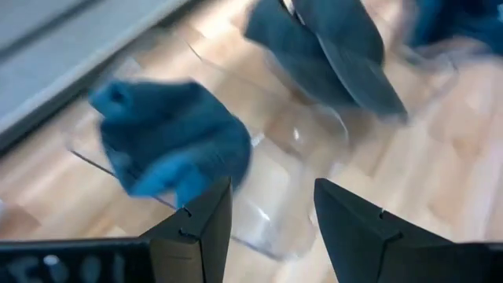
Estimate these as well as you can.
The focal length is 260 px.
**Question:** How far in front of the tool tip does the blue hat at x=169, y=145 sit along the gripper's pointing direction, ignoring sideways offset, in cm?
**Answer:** 14.4 cm

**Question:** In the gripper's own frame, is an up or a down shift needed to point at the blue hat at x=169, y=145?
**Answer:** down

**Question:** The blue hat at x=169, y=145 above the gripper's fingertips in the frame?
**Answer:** yes

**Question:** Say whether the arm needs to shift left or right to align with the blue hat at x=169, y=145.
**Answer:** left

